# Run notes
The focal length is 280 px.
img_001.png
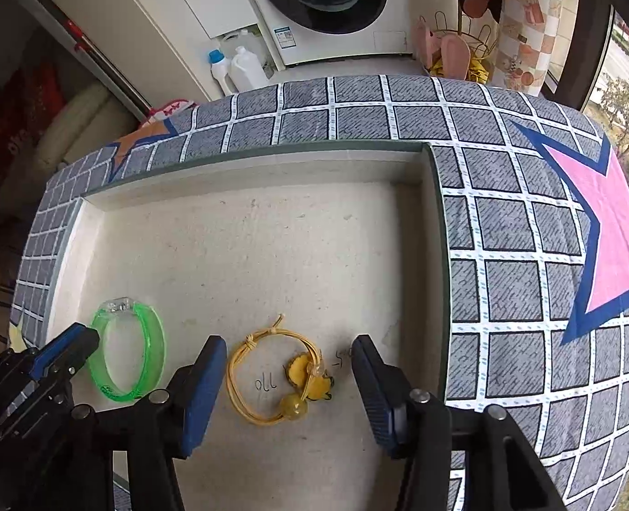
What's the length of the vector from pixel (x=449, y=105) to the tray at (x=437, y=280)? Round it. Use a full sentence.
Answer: distance from pixel (x=449, y=105) to the tray at (x=437, y=280) is roughly 15 centimeters
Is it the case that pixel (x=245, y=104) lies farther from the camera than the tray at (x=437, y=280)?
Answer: yes
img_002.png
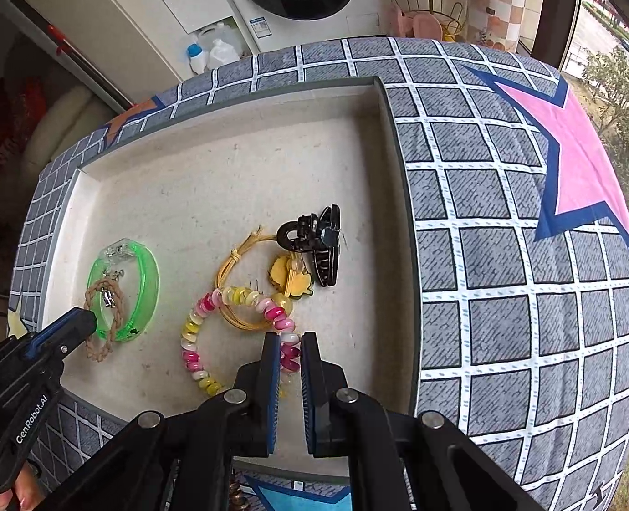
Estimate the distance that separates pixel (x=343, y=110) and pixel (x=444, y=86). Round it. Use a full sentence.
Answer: Pixel (x=444, y=86) lies at a distance from pixel (x=343, y=110) of about 9 centimeters.
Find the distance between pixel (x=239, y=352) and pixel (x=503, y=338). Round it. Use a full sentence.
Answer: Between pixel (x=239, y=352) and pixel (x=503, y=338), the distance is 14 centimeters.
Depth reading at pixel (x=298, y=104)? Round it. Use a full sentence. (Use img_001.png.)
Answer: The range from the camera to pixel (x=298, y=104) is 20 centimeters.
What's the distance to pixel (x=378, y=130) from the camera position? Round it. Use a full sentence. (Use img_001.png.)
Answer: The range from the camera to pixel (x=378, y=130) is 18 centimeters.
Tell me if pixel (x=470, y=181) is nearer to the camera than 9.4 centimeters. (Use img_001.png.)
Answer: no
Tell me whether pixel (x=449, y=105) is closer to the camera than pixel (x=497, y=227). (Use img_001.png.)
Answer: no
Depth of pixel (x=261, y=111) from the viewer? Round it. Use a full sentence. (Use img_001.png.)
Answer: Pixel (x=261, y=111) has a depth from the camera of 21 centimeters.
